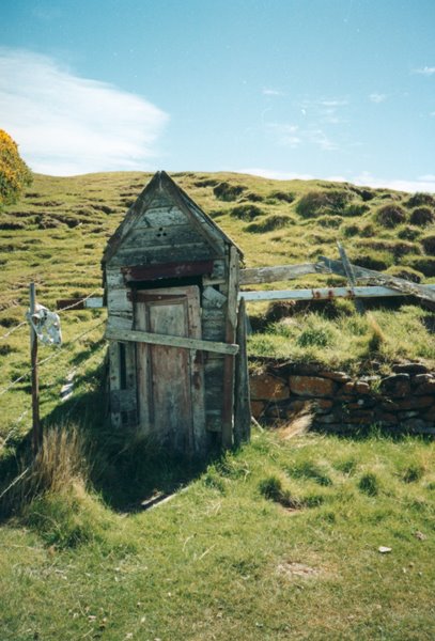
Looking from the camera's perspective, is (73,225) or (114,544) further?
(73,225)

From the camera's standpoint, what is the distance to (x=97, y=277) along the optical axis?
17.5 meters

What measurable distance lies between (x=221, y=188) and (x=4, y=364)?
1964cm

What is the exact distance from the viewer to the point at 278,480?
7.02 meters

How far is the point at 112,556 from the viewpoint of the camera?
223 inches

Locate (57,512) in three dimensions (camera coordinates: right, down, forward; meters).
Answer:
(-1.77, 2.12, 6.05)

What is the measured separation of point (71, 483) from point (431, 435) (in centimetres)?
568

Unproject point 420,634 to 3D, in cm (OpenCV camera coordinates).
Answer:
(169, 261, 456)

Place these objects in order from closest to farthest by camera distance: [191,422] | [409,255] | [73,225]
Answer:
[191,422] → [409,255] → [73,225]

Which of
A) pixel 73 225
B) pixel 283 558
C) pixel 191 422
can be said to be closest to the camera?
pixel 283 558

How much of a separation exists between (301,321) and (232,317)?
3.62 m

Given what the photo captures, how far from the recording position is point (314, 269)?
31.1ft

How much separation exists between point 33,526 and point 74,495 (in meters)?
0.52

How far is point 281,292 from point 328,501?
14.7 ft

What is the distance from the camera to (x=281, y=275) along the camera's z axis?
31.0ft

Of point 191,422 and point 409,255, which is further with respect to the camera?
point 409,255

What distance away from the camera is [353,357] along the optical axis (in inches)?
379

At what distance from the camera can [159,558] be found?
223 inches

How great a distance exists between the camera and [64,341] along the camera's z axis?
12484 millimetres

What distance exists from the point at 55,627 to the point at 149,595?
86 cm

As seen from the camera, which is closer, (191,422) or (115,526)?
(115,526)

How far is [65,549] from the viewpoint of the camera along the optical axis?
572 cm

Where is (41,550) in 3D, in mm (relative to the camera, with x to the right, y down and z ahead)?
(-1821, 2379, 5648)
